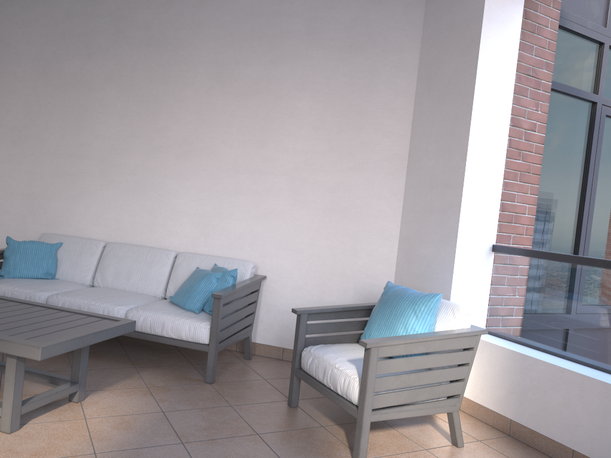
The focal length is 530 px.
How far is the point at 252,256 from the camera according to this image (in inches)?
167

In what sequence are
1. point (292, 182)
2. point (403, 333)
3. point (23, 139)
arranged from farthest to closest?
point (23, 139) > point (292, 182) > point (403, 333)

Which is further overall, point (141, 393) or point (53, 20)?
point (53, 20)

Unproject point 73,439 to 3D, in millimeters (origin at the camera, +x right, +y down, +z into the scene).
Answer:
(-1101, 997, 2507)

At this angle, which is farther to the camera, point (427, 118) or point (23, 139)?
point (23, 139)

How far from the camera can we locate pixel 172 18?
445 cm

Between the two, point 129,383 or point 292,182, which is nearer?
point 129,383

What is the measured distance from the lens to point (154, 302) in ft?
12.7

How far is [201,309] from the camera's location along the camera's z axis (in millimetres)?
3692

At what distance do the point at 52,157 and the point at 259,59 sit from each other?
6.99 ft

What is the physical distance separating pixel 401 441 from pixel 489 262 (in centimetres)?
136

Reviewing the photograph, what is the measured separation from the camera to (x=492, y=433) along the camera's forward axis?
3.14 metres

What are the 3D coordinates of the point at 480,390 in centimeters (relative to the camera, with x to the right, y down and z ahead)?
(110, 102, 333)

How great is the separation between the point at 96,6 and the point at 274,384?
11.8 feet

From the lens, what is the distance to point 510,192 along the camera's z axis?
361 cm

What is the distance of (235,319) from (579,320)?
217 centimetres

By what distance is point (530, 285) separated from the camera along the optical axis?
330cm

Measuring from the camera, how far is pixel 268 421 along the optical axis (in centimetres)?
296

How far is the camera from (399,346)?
2623mm

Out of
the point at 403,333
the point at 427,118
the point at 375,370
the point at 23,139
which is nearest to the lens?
the point at 375,370

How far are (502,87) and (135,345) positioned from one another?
3282 mm

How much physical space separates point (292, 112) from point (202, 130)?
30.9 inches

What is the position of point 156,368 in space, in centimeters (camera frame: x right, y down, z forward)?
(-103, 96, 366)
